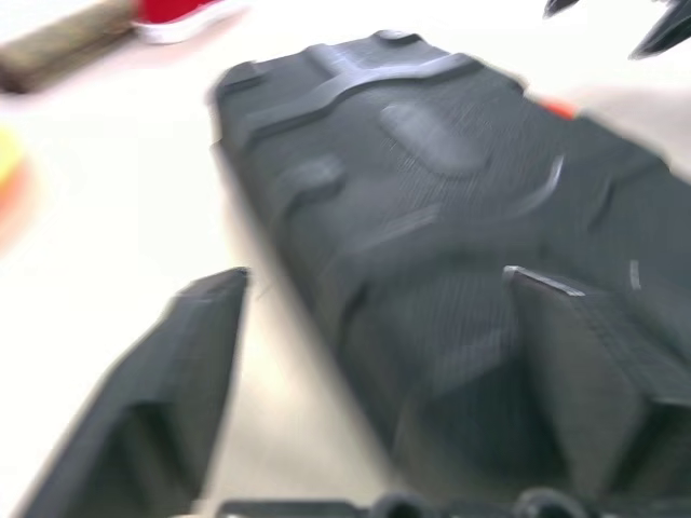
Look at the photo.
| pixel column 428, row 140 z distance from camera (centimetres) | 17.9 |
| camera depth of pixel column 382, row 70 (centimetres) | 22.0 |
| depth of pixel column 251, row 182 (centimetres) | 18.9 |
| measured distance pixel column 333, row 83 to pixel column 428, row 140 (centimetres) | 6.9 |
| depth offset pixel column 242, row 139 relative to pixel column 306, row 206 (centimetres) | 3.5 |
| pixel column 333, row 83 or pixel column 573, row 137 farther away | pixel column 333, row 83 |
